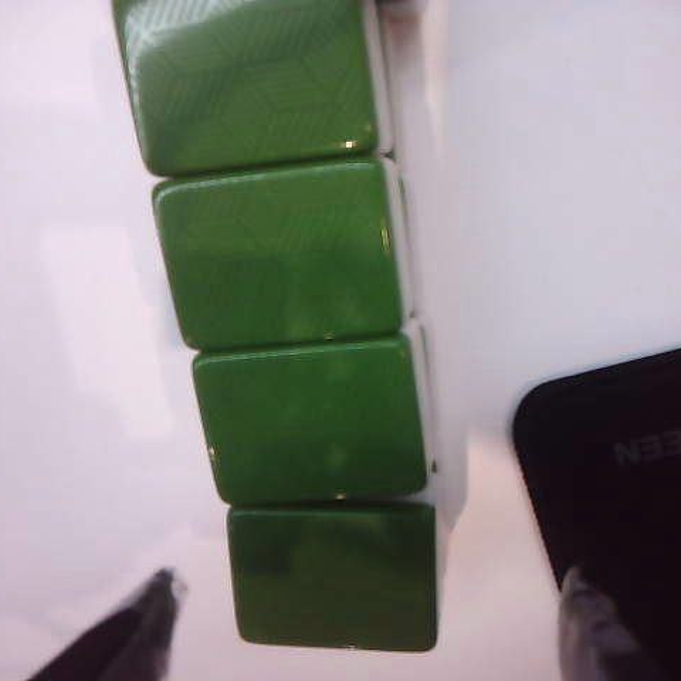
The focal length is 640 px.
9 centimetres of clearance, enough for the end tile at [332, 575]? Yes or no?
yes

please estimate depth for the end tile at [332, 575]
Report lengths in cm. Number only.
13.3

